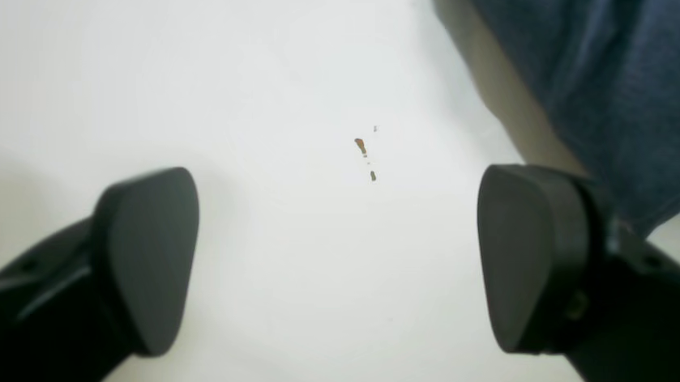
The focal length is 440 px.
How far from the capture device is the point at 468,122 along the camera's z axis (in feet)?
0.735

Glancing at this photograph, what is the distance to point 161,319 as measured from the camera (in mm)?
84

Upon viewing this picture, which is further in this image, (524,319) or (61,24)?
(61,24)

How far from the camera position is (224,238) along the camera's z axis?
227 mm

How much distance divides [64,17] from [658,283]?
0.911 feet

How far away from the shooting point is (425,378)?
0.720 ft

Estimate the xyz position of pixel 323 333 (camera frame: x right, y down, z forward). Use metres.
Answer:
(-0.008, 0.074, 0.223)

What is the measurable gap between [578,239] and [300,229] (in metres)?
0.169

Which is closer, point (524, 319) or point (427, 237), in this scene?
point (524, 319)

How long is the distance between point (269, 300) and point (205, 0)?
158mm

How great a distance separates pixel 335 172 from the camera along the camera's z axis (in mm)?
226

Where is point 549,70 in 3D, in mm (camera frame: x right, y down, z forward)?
(100, -57, 212)

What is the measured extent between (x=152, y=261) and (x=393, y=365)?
0.170 metres

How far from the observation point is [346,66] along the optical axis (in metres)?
0.228

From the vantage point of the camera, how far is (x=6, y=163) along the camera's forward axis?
0.769ft

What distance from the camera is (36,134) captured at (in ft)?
0.769

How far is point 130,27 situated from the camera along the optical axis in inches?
9.26

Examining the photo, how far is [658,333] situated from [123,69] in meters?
0.248

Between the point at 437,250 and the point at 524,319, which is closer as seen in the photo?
the point at 524,319

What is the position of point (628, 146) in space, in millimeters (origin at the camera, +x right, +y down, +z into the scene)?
(136, -21, 206)

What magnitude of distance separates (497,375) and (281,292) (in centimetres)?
11.9
